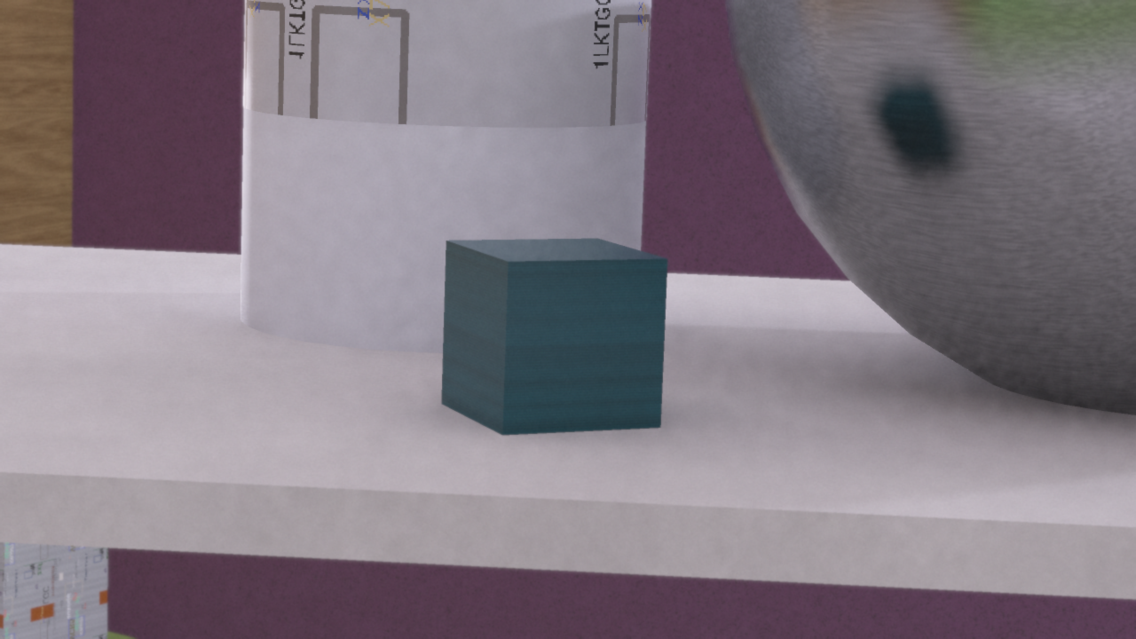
relative depth the spot at pixel (232, 186) wrt the spot at pixel (808, 37): 402 cm
camera-to-block located at (554, 335) distance: 36 cm
deeper object, the spot at pixel (228, 352) vs the spot at pixel (0, 468): the spot at pixel (228, 352)
lens-to-spot at pixel (421, 157) distance: 43 cm
the spot at pixel (318, 191) range from camera: 43 cm
the spot at pixel (200, 333) camera depth: 45 cm
